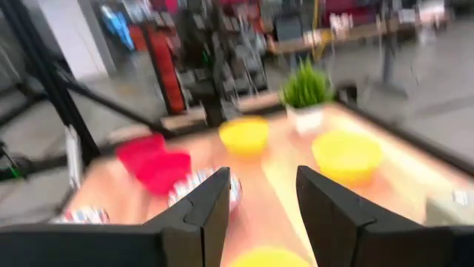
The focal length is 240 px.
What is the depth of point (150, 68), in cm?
282.9
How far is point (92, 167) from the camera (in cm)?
62.9
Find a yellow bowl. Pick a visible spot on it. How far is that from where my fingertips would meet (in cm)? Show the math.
Where the fingertips would meet: at (261, 175), depth ≈ 10.9 cm
Yellow bowl: at (242, 132), depth ≈ 59.5 cm
Ahead = object depth − fingertip depth = 59.5 − 10.9 = 48.6 cm
Right of the fingertips ≈ 0.0 cm
Down from the fingertips ≈ -2.5 cm
Total distance = √(ahead² + right² + down²) = √(48.6² + 0.0² + (-2.5)²) = 48.7 cm
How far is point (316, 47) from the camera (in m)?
2.165
